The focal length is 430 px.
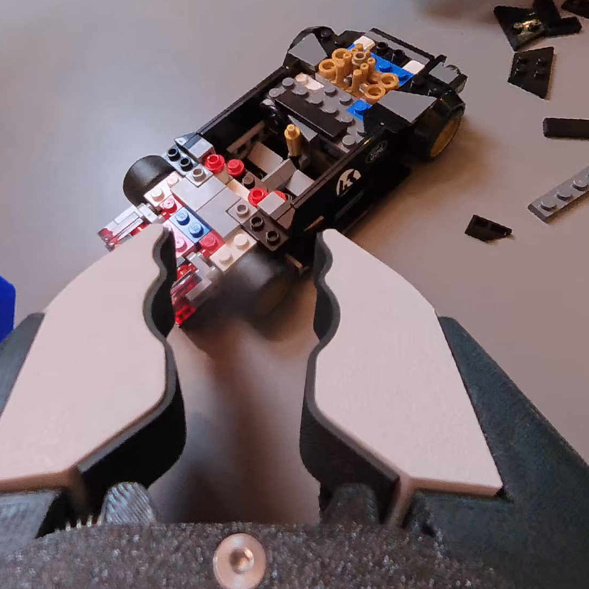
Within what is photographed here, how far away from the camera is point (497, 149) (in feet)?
0.624

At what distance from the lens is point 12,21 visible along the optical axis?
0.246m

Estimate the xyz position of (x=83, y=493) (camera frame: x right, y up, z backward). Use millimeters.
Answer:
(-31, -28, -61)

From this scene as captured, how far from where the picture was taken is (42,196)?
0.191m

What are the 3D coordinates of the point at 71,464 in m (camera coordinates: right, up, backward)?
(-0.032, -0.024, -0.061)

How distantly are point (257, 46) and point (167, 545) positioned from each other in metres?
0.240

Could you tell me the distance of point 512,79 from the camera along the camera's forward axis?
20.3 cm

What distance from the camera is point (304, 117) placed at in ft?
0.541

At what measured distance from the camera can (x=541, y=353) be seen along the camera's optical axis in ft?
0.514

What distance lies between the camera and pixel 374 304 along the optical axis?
0.322 ft

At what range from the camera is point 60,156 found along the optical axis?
200mm

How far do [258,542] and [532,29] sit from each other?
9.96 inches

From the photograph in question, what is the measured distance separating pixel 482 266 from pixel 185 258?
0.110 meters

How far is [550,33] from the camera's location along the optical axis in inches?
8.44

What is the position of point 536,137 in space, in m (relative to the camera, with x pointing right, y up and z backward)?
(0.101, 0.068, -0.192)
